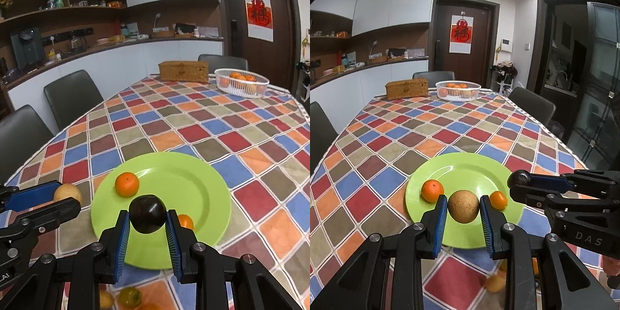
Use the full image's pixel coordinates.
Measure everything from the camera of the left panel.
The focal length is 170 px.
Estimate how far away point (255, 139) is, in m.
0.36
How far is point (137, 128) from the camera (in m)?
0.46
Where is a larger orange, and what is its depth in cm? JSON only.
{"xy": [127, 184], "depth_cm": 27.1}
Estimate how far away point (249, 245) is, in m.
0.19
